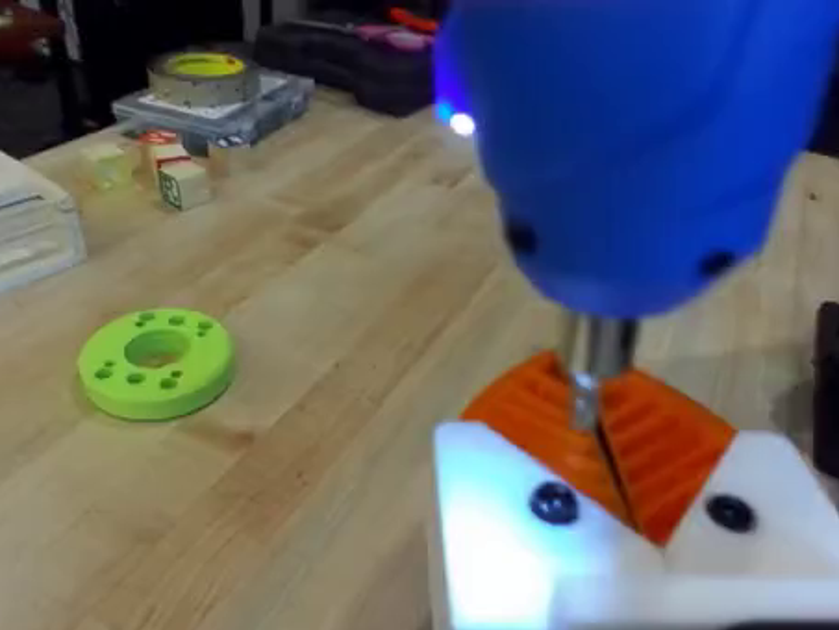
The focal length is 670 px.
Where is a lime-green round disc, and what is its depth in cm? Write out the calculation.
Position in the image: (156, 369)
Opposite edges: (78, 364), (232, 364)
Size in the image = 232 - 78 = 154 px
True size ≈ 8.6 cm
Depth = focal length × true size / size in the image = 670 × 8.6 / 154 = 37.4 cm
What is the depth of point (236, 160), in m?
0.657
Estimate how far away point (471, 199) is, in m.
0.649
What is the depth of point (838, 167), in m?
0.792
